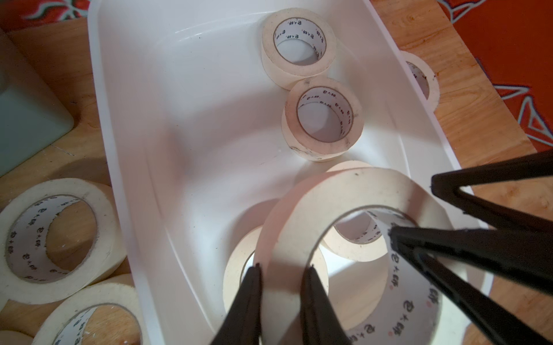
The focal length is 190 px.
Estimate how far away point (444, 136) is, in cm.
22.5
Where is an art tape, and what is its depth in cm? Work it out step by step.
Pixel: (321, 90)
Opposite edges: (309, 160), (336, 80)
Span in the image = sqrt((336 - 309)**2 + (160 - 80)**2) = 84 px
Actual span ~ 11.5 cm
Distance from the camera = focal length * actual span / span in the image = 190 * 11.5 / 84 = 26.0 cm
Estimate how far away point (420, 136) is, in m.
0.244
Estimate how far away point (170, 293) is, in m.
0.172
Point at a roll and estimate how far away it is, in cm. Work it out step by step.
Pixel: (292, 23)
Opposite edges: (261, 59), (332, 30)
Span in the image = sqrt((332 - 261)**2 + (59 - 30)**2) = 77 px
Actual span ~ 11.9 cm
Distance from the camera = focal length * actual span / span in the image = 190 * 11.9 / 77 = 29.4 cm
